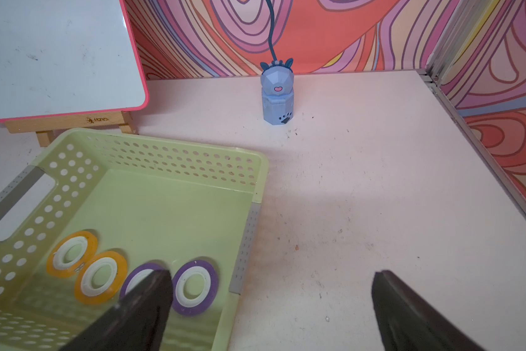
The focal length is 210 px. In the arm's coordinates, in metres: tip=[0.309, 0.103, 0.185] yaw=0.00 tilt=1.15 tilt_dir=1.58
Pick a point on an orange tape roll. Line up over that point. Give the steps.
Orange tape roll: at (62, 269)
Where the gripper would land: (280, 320)
Error right in the image ≈ -0.273 m
Error up in the image ≈ 0.046 m
Image right, in the arm's axes = (cos(yaw), sin(yaw)) = (cos(0.00), sin(0.00)) = (1.000, 0.000)
Image up, in the arm's axes = (-sin(yaw), cos(yaw)) = (0.000, 1.000)
Move = error right * image right + error up * image up = -0.273 * (1.000, 0.000) + 0.046 * (0.000, 1.000) = (-0.273, 0.046) m
Goal = tip + move = (0.309, 0.103) + (-0.273, 0.046) = (0.036, 0.149) m
Distance to move = sqrt((-0.273)^2 + 0.046^2) = 0.277 m
Lined up to begin with (within 0.02 m)? 0.277 >= 0.02, so no
